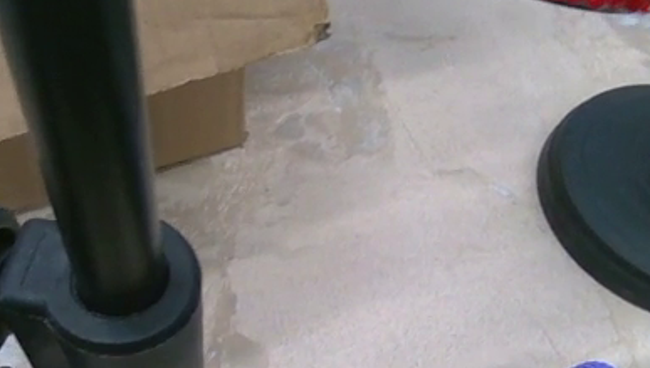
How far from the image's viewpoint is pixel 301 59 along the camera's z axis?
13.20 inches

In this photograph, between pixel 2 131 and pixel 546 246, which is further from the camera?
pixel 546 246

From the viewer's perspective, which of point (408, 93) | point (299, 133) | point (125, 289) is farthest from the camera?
point (408, 93)

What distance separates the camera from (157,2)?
178 mm

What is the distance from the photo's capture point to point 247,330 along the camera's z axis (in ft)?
0.82

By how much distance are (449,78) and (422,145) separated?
0.04 meters

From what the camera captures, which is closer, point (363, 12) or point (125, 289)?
point (125, 289)

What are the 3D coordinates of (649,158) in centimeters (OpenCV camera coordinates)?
(12.7, -0.9, 29.8)

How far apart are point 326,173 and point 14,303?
22.1 cm

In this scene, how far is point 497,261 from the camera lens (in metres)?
0.28

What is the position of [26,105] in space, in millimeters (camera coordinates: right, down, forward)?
(-24, -6, 58)

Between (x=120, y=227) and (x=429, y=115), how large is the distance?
0.866 feet

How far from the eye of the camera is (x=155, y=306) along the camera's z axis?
0.263 ft

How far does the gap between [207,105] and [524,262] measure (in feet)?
0.44

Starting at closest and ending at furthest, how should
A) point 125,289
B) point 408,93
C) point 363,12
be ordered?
point 125,289
point 408,93
point 363,12

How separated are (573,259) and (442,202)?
0.178ft

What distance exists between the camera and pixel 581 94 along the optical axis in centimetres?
34.2

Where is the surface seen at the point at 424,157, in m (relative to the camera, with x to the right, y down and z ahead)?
(0.040, -0.010, 0.308)

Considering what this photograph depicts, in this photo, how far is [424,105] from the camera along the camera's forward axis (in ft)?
1.07

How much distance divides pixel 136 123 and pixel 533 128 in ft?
0.93

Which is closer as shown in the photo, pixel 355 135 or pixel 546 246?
pixel 546 246

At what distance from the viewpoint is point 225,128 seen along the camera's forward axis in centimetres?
28.5

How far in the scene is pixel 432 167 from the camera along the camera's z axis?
1.001 ft
